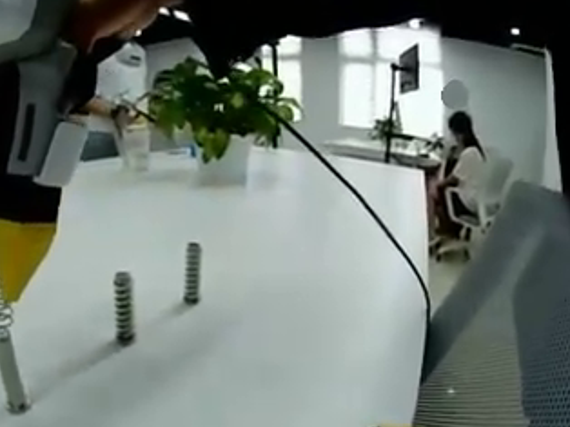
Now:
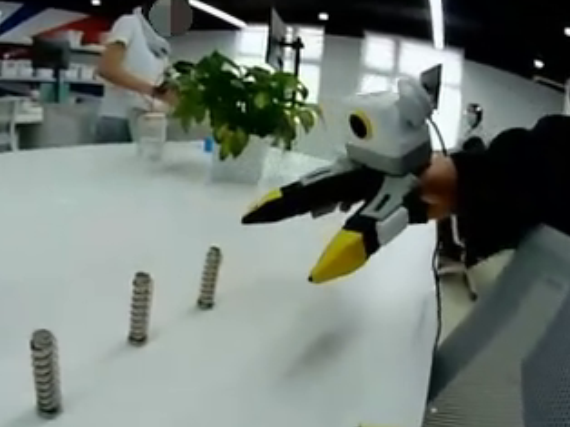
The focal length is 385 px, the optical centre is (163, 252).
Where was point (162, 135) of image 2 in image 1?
[146, 145]
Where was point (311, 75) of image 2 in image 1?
[291, 70]
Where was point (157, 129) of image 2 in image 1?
[140, 140]
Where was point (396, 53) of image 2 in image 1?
[374, 39]
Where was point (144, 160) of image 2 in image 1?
[131, 172]
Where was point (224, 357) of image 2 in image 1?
[211, 347]
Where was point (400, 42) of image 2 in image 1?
[376, 28]
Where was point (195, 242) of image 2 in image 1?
[178, 242]
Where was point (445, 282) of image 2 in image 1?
[445, 260]
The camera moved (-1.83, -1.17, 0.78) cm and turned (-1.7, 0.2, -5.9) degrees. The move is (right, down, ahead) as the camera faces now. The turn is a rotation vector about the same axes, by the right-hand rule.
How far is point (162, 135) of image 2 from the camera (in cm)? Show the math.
Same point in image 1: (146, 145)
Lens distortion: small
With the camera's turn undone = (146, 145) rotated by (1.7, -0.2, 5.9) degrees = (156, 131)
Shift in x = 156 - 162 = -6 px, too small to triangulate
Estimated depth ~ 113.0 cm
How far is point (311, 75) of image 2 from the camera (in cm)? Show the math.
Same point in image 1: (291, 70)
Lens distortion: too large to triangulate
Estimated depth ~ 510.0 cm
